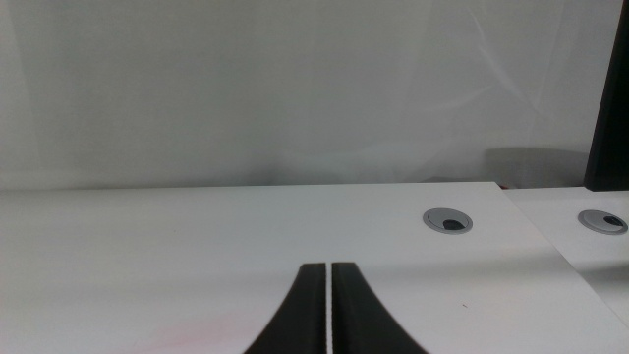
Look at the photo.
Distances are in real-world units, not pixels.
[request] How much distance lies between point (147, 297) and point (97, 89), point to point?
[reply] 27.1 cm
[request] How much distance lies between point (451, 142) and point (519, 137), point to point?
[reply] 10.6 cm
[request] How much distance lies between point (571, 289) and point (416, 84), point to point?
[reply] 30.7 cm
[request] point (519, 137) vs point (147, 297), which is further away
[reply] point (519, 137)
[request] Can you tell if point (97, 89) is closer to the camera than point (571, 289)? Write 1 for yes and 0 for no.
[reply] 0
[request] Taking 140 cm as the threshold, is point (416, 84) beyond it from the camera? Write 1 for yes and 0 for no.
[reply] 0
